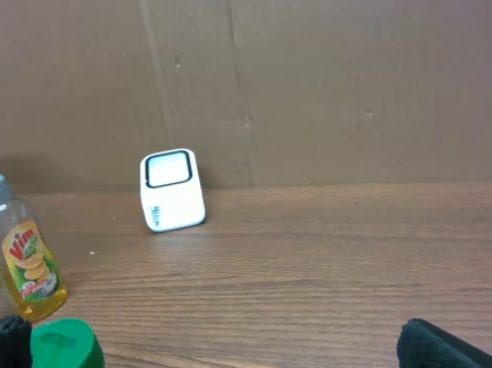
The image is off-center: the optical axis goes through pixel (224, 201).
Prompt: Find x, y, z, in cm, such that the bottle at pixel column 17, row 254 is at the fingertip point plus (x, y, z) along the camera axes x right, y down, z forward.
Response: [-21.4, 2.0, 28.3]

